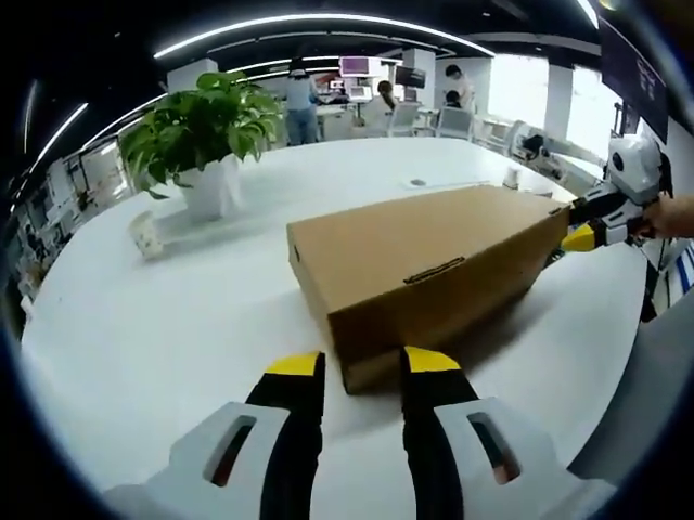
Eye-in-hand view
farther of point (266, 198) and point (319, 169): point (319, 169)
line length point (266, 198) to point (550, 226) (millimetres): 521
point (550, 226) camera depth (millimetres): 164
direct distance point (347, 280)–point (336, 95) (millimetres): 5794
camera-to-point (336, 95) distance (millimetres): 4545
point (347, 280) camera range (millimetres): 117
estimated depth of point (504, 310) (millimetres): 237
